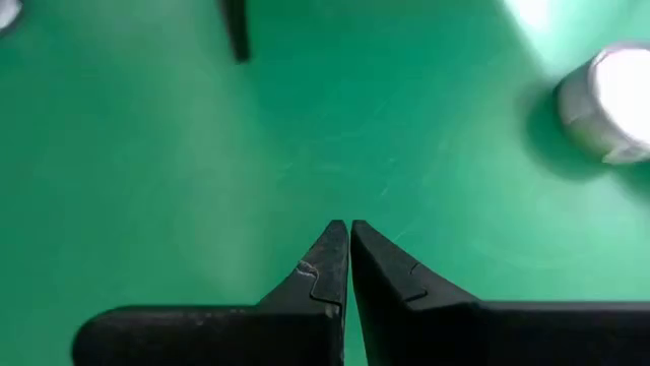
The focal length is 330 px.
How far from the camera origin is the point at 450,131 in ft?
0.78

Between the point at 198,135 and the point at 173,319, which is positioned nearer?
the point at 173,319

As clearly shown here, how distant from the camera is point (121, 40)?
223 millimetres

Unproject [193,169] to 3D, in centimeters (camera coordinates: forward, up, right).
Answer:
(20.5, 0.7, -8.0)

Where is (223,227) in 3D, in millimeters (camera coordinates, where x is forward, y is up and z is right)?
(197, -28, -59)

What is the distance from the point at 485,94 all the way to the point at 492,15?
0.264 feet

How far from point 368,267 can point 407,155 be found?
160 millimetres

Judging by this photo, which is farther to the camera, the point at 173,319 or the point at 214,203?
the point at 214,203

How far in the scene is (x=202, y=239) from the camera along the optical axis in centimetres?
19.3

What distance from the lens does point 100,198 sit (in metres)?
0.19

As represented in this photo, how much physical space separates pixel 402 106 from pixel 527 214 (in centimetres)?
11.5

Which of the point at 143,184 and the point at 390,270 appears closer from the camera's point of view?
the point at 390,270

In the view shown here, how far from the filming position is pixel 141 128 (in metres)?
0.21

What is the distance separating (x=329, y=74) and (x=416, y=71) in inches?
2.67

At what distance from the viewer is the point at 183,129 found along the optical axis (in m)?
0.21

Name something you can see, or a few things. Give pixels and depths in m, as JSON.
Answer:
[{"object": "silver tin", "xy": [605, 102], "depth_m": 0.227}]

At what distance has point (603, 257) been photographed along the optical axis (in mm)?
226

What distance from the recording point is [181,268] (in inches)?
7.35
